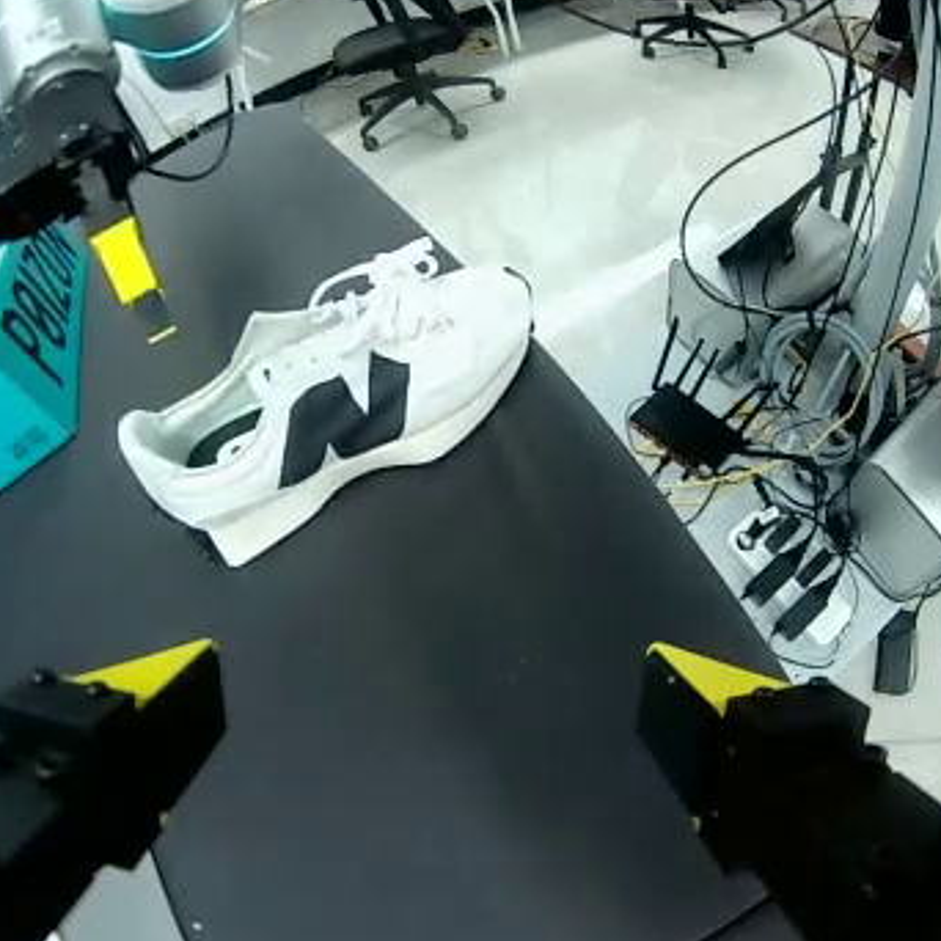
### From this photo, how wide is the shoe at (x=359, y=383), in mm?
Around 116 mm across.

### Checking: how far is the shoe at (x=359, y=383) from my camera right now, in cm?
About 35.1 cm from the camera.

